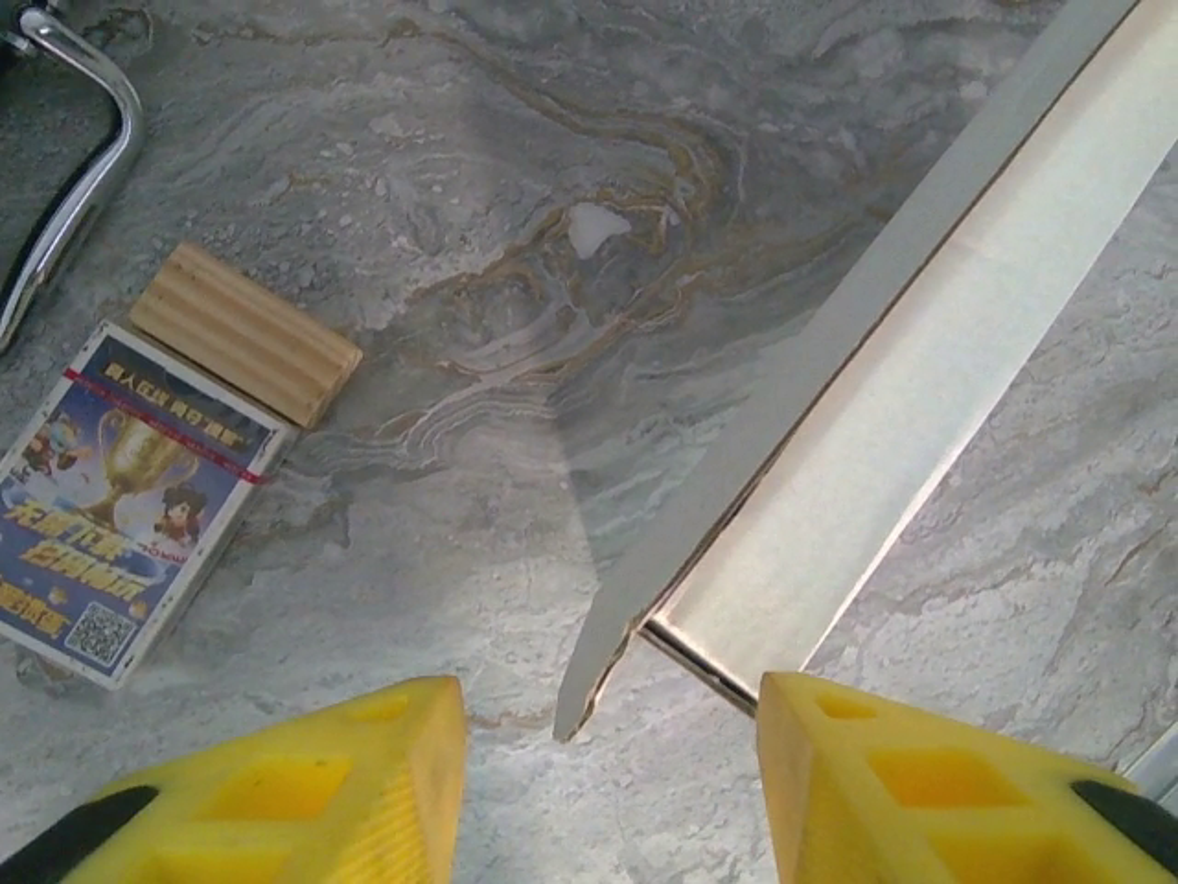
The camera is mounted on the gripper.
1. If your eyes travel down the frame, which of the ribbed wooden block at [245, 334] or the small printed card at [120, 498] is the final one they meet?
The small printed card.
2. If this photo were printed and then turned round through a half circle, which side would the ribbed wooden block at [245, 334] be on, right or left?
Right.
